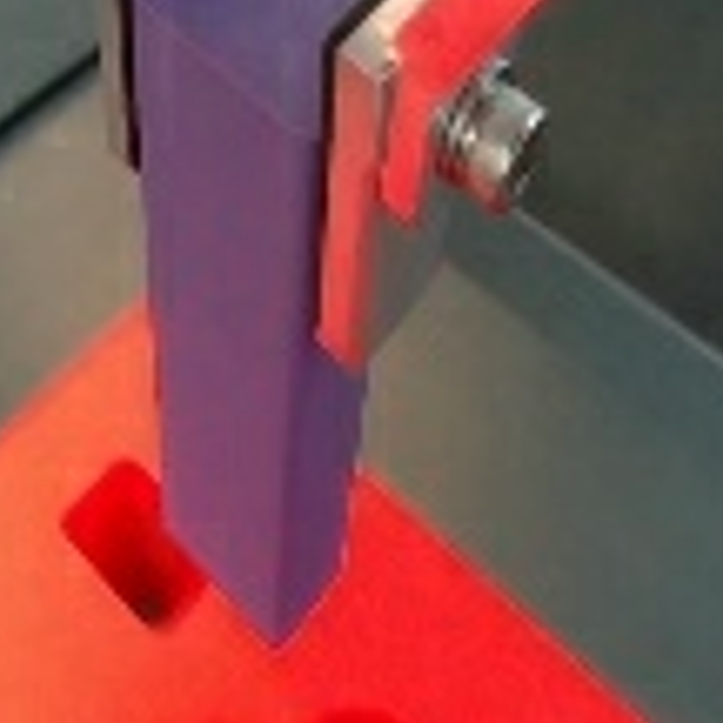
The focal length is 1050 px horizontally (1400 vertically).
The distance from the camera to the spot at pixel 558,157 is thirty-eight centimetres.
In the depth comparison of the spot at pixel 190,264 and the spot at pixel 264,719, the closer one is the spot at pixel 190,264.
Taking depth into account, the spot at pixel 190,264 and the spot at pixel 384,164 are four centimetres apart.
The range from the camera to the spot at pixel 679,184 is thirty-five centimetres.
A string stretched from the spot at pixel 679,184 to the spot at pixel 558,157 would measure four centimetres.
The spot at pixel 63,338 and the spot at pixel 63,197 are five centimetres apart.
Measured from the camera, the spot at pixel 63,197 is thirty-eight centimetres away.
